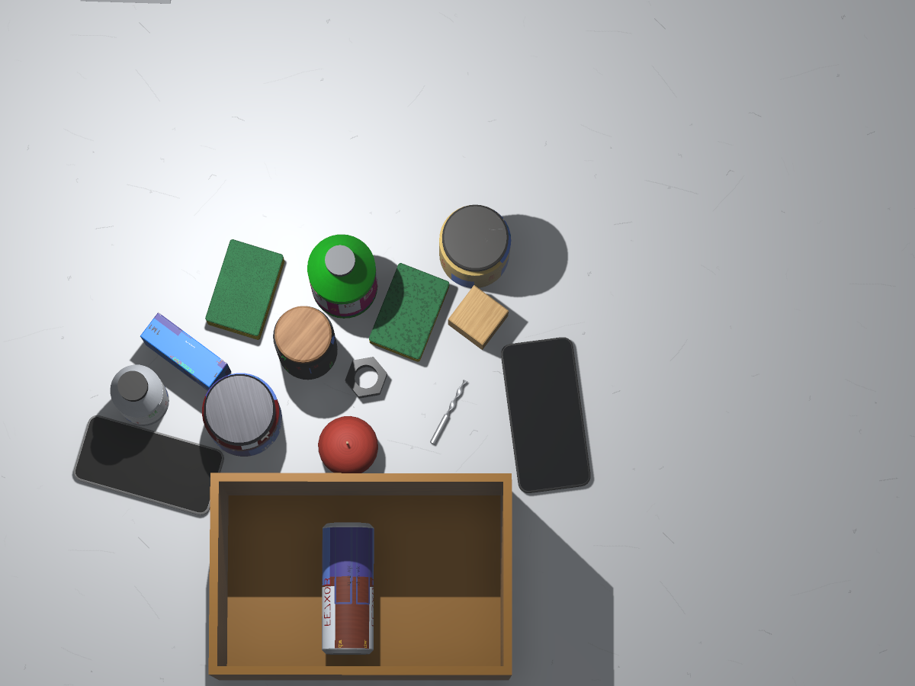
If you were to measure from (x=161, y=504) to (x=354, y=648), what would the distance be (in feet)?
0.85

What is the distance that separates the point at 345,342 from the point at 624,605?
1.313ft

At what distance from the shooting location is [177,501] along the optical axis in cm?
373.5

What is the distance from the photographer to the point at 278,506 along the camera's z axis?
374.0 centimetres

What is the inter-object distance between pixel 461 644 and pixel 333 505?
196 mm

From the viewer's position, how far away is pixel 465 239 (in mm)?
3661

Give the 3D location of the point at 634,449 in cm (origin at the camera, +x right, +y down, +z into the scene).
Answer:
(18.4, 11.1, 375.3)

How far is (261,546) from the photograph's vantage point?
3.73 meters

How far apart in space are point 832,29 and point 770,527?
21.03 inches

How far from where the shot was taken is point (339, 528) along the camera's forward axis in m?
3.69

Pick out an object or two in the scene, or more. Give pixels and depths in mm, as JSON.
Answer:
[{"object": "can", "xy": [348, 588], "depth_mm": 3677}]

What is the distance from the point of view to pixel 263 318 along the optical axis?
3.73 meters

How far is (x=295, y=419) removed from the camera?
12.319ft

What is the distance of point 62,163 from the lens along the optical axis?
378.7 cm

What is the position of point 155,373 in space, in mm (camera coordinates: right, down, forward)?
(-308, 31, 3659)
